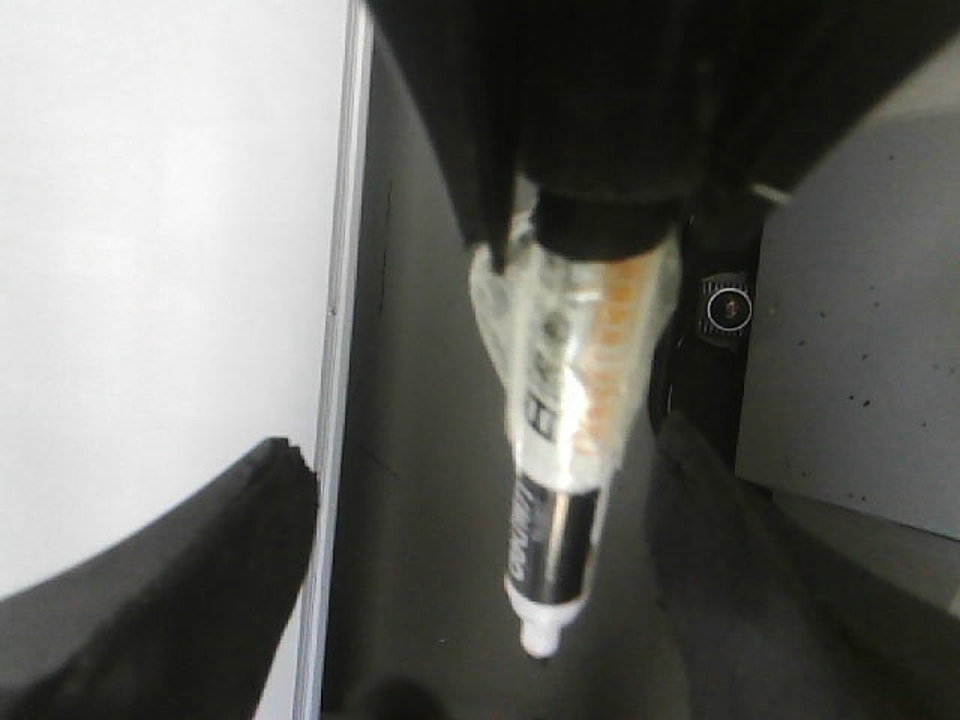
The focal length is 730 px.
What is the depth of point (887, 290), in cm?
59.5
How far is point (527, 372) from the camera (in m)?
0.076
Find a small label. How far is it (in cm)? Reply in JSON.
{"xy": [551, 524], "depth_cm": 10.1}
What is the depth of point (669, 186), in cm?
6.4
